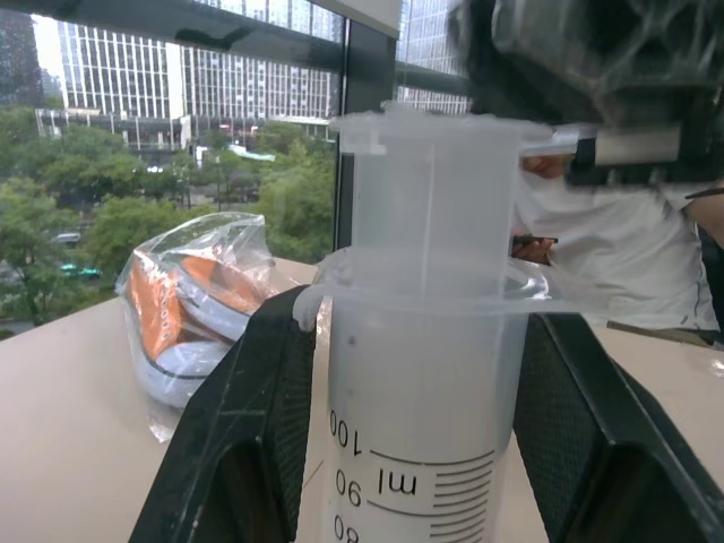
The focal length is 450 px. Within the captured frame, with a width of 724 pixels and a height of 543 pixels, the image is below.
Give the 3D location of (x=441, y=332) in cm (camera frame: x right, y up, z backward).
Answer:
(1.4, -1.0, -7.5)

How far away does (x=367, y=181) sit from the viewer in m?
0.079

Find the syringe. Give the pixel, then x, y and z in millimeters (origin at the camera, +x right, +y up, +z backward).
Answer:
[425, 373], at (11, -18, -76)

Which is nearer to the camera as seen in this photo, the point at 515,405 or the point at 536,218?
the point at 515,405

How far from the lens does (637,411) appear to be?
2.39 inches

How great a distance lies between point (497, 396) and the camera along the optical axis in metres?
0.079

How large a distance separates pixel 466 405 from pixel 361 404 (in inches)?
0.74

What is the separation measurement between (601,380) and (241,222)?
1.422 ft

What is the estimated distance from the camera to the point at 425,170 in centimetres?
7.4

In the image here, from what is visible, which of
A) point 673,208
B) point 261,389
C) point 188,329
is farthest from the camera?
point 673,208

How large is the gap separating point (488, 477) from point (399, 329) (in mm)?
33

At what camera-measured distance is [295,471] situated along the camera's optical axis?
72 millimetres

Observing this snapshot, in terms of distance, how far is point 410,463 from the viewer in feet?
0.257

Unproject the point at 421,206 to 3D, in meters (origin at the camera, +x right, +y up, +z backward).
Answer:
(0.010, 0.011, -0.075)

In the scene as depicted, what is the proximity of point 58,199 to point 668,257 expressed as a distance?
1355 mm

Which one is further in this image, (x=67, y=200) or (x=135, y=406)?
(x=67, y=200)

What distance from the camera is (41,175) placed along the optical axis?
97.8 cm

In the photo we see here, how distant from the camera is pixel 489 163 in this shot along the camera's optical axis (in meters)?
0.073
